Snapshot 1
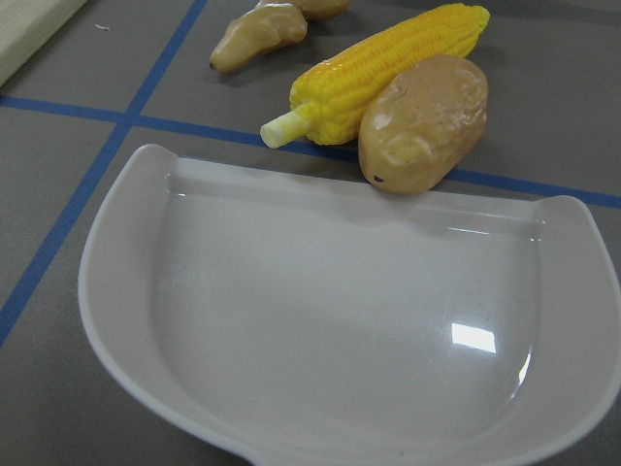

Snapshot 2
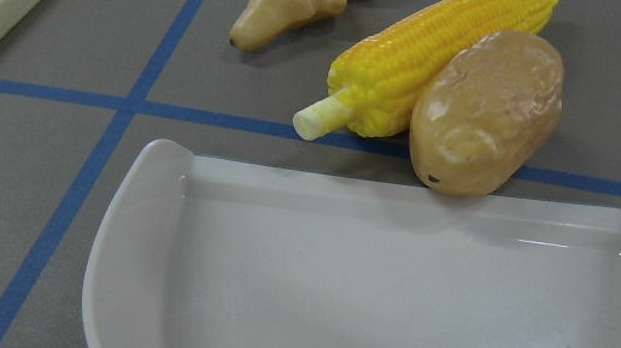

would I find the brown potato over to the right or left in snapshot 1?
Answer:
right
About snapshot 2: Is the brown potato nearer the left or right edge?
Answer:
right
